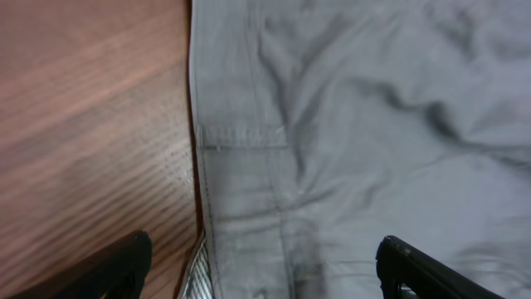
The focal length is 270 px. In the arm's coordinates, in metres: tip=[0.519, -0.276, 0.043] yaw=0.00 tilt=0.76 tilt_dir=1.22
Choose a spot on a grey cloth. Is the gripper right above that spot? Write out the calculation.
Grey cloth: pixel (362, 95)
Spot straight below the gripper: (237, 236)
Error right in the picture ≈ 0.082 m
Error up in the picture ≈ 0.089 m
Picture right, in the arm's axes = (cos(yaw), sin(yaw)) = (cos(0.00), sin(0.00)) = (1.000, 0.000)
Picture up, in the arm's axes = (-sin(yaw), cos(yaw)) = (0.000, 1.000)
Move = error right × picture right + error up × picture up = 0.082 × (1.000, 0.000) + 0.089 × (0.000, 1.000) = (0.082, 0.089) m
New position = tip + move = (0.519, -0.276) + (0.082, 0.089) = (0.601, -0.187) m
Length of the move = √(0.082² + 0.089²) = 0.121 m
Lined up (within 0.02 m)? 0.121 ≥ 0.02, so no
